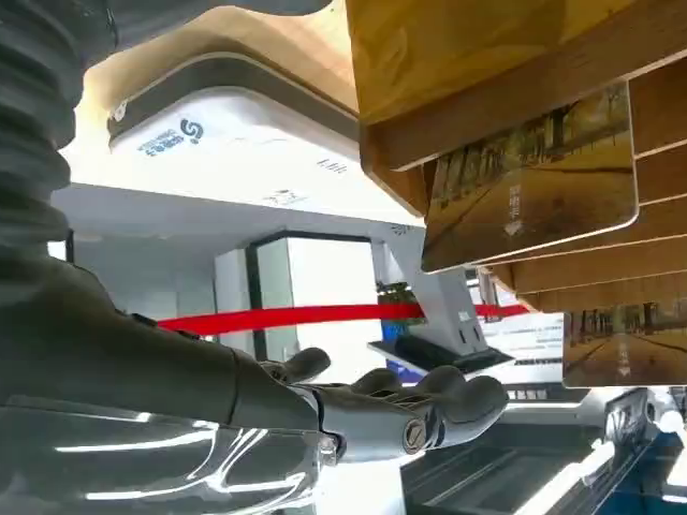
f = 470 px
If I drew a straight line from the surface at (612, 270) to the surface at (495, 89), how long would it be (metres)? 0.102
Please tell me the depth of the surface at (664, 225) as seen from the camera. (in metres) 0.143
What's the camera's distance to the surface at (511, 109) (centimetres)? 11.8
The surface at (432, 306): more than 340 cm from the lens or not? no
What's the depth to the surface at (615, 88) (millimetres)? 101
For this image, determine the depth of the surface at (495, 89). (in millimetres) 123
